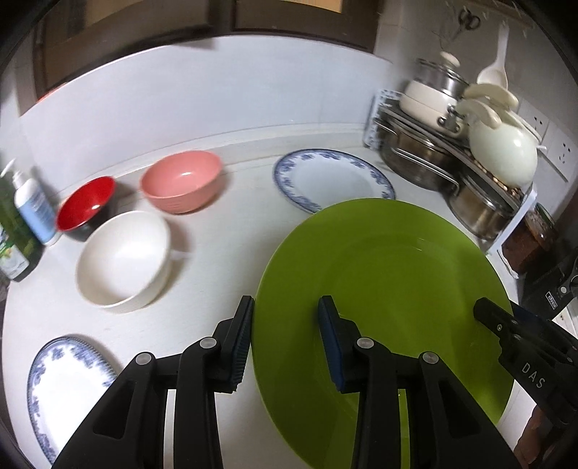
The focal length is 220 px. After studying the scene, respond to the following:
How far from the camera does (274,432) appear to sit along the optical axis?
141mm

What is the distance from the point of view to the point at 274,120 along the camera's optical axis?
37.7 cm

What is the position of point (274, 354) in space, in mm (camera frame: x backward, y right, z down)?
(-100, -6, 54)

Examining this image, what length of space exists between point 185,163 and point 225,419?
356mm

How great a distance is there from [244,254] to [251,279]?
3.7cm

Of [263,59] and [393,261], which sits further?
[263,59]

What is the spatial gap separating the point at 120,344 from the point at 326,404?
21.6cm

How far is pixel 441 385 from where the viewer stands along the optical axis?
0.051m

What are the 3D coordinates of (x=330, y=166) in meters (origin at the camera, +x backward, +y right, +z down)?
(-0.411, 0.085, -0.155)

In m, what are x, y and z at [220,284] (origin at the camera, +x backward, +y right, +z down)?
(-0.234, -0.073, 0.043)

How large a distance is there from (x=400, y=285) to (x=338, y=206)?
0.075 metres

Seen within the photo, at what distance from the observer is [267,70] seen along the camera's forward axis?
0.292 metres

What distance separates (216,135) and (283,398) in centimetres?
39.5

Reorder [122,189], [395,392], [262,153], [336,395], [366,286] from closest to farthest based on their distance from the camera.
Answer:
[395,392]
[336,395]
[366,286]
[122,189]
[262,153]

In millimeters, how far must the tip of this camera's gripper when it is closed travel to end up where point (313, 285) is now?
19

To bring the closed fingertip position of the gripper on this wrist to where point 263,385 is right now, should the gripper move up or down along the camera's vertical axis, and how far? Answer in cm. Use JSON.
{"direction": "down", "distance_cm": 3.1}

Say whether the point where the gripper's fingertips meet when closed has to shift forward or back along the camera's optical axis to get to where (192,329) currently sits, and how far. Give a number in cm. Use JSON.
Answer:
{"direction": "forward", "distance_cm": 6.6}

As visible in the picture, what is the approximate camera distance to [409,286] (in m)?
0.145

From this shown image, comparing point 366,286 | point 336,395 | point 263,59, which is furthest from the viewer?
point 263,59

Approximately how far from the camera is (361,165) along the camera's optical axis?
412 mm

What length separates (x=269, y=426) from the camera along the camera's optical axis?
0.471 ft

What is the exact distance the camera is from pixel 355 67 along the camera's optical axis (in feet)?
1.105

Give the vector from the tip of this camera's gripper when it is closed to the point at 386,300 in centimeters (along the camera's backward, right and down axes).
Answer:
(-0.7, 6.8, 0.3)

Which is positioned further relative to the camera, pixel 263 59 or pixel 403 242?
pixel 263 59

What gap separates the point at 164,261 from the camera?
0.192 metres

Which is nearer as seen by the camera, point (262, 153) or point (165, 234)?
point (165, 234)
